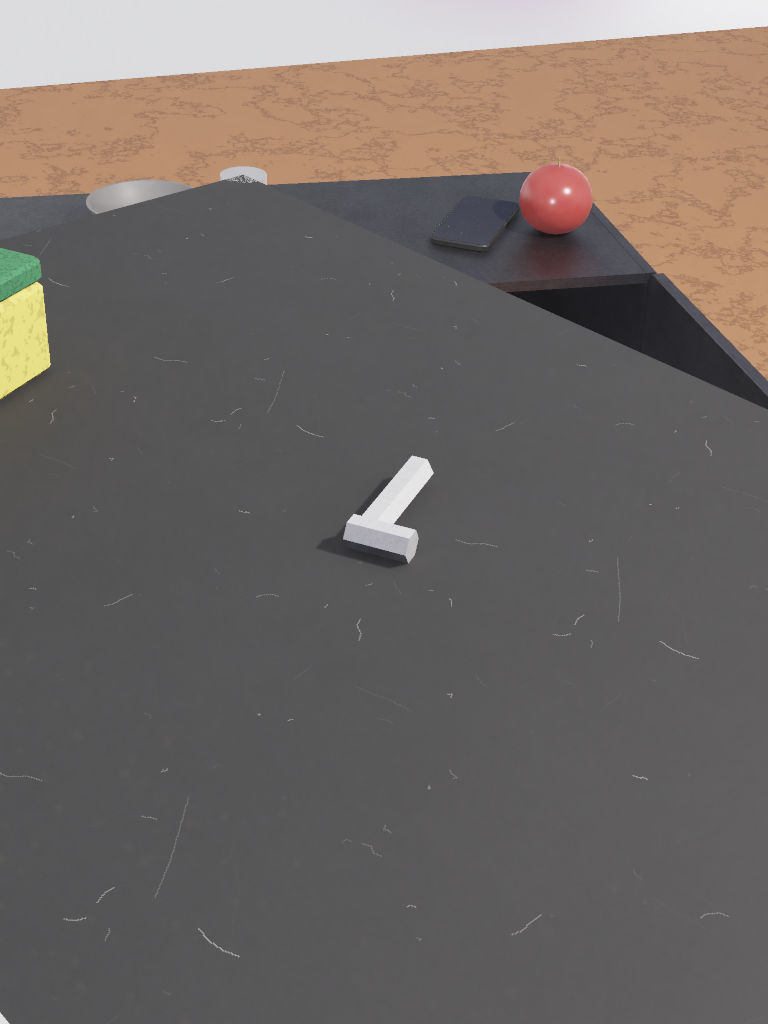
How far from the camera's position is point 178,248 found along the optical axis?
470mm

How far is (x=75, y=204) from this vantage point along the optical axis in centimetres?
173.4

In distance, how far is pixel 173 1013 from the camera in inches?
8.86

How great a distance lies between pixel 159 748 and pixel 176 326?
0.582 ft

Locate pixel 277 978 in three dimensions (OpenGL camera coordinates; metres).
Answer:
(-0.016, -0.072, -0.231)

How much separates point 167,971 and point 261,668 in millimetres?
75

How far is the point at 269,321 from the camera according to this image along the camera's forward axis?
1.402 ft

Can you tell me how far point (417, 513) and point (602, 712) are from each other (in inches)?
3.02

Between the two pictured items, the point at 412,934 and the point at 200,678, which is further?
the point at 200,678

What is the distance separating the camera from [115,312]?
0.429m

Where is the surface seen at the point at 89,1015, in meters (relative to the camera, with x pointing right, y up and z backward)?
(-0.044, -0.075, -0.224)

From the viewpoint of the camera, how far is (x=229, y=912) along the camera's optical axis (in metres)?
0.242

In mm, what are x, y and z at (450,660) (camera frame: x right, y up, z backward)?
(13, -29, -299)

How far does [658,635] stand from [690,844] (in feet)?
0.194

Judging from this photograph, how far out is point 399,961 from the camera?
234 millimetres

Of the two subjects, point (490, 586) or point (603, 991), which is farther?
point (490, 586)

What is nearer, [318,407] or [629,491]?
[629,491]

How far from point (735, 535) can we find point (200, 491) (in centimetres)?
12.3

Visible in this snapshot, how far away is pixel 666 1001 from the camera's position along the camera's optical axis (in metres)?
0.229

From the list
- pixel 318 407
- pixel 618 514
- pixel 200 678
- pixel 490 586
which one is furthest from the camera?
pixel 318 407

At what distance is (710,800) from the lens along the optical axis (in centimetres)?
26.7

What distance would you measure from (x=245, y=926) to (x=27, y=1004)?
3.5cm

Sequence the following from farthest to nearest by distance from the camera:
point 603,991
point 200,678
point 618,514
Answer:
point 618,514 → point 200,678 → point 603,991
